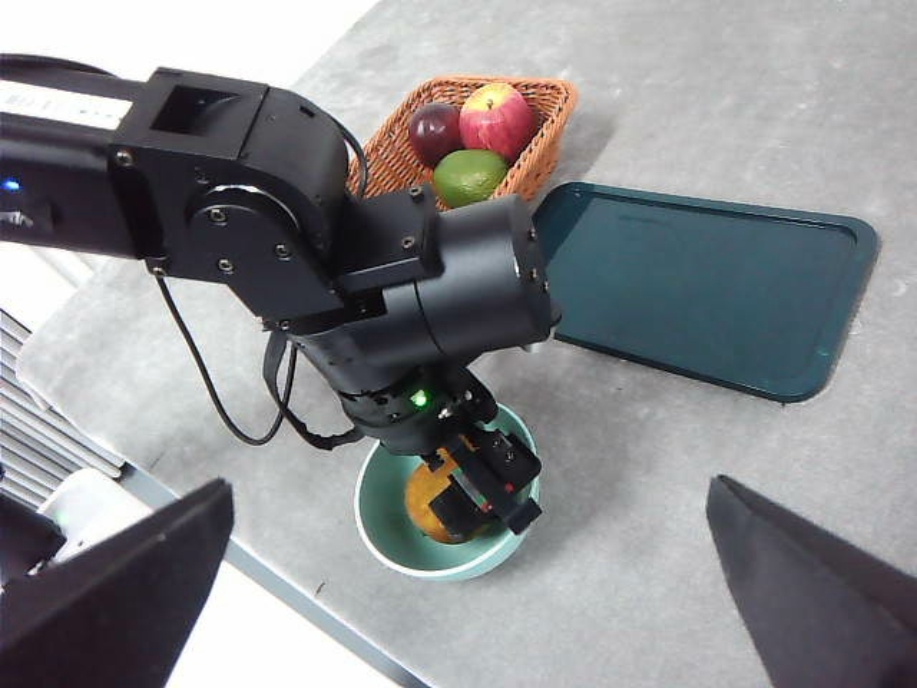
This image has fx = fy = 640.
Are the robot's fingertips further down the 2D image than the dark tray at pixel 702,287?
yes
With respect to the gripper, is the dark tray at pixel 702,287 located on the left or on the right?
right
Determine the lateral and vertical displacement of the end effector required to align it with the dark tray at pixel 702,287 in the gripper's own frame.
right by 174 mm, then down by 65 mm
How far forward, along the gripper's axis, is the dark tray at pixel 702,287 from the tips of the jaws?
362 mm
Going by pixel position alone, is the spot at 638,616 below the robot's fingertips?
yes
